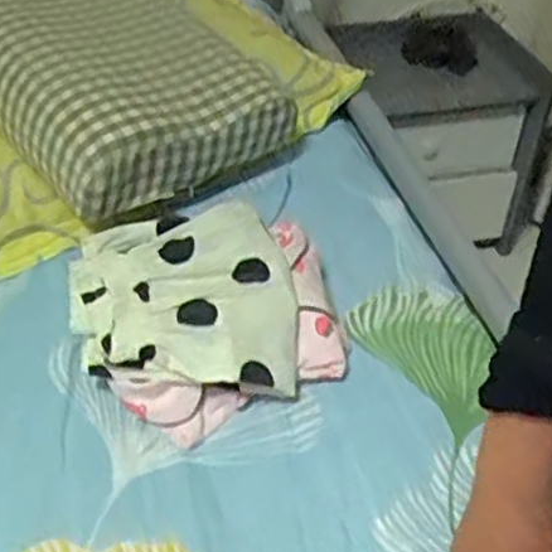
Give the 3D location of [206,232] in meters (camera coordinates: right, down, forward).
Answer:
(-0.065, -0.040, 0.778)

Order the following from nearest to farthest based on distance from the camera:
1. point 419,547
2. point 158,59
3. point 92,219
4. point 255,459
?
point 419,547 < point 255,459 < point 92,219 < point 158,59

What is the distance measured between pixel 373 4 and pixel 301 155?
627 mm

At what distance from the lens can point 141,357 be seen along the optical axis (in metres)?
0.707

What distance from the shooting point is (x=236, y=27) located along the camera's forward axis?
42.69 inches

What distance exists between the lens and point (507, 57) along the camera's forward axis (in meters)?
1.543

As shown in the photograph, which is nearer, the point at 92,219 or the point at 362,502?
the point at 362,502

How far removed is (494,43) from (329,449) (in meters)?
1.047

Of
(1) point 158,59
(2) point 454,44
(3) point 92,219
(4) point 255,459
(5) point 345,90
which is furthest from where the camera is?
(2) point 454,44

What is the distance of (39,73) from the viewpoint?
894mm

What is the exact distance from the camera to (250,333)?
722 mm

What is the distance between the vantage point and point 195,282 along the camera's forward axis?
0.743 m

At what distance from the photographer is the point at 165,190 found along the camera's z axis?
2.962 ft

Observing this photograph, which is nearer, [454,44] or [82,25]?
[82,25]

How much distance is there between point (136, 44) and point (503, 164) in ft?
2.724

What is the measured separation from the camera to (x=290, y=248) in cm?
79.8

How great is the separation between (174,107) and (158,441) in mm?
361

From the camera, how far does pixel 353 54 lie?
1.510m

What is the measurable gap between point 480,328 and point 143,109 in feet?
1.325

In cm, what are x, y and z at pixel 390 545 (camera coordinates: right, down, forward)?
(8.7, 20.5, 63.8)

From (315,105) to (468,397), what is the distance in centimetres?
44.9

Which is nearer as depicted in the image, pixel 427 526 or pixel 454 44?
pixel 427 526

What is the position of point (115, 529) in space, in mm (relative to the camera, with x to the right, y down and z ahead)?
(-127, 202, 654)
